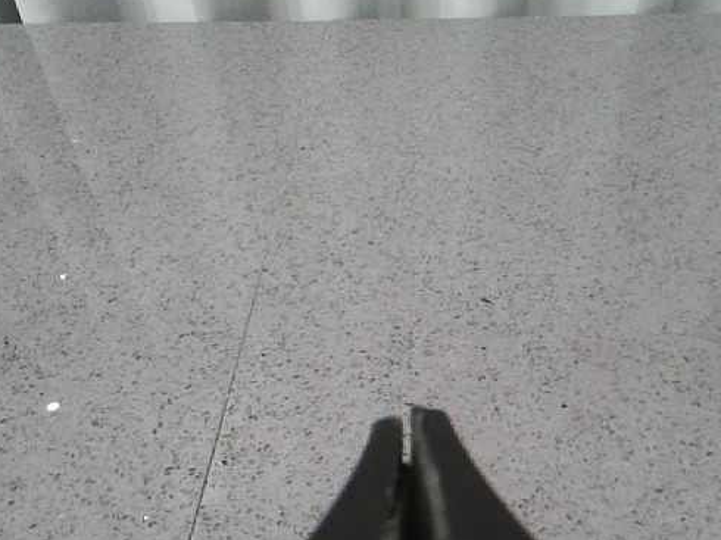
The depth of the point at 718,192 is 43 cm.
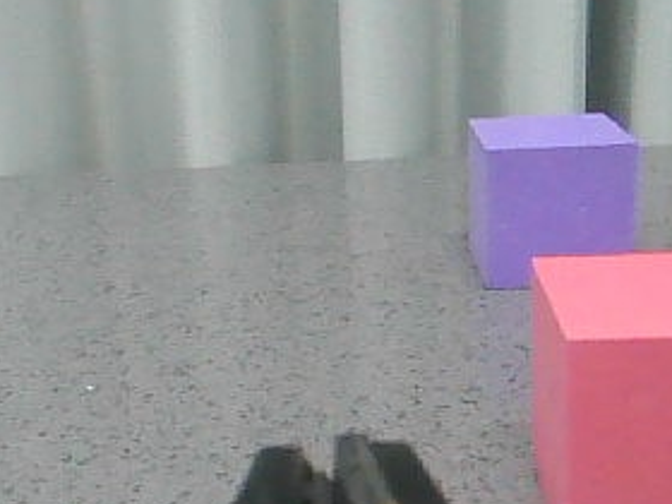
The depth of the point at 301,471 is 11 cm.
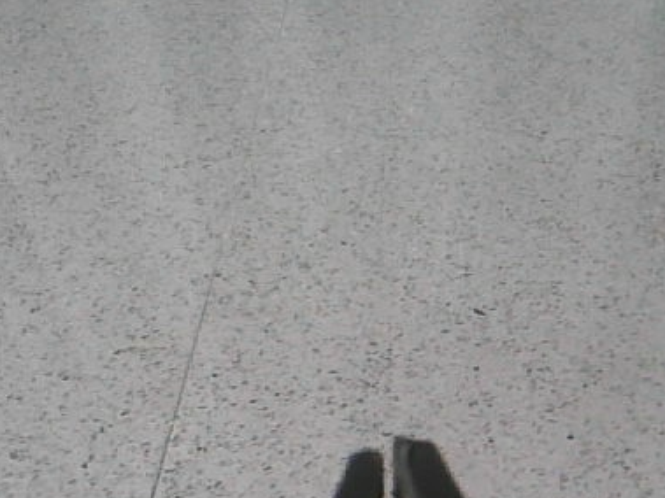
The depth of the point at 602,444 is 32 cm.
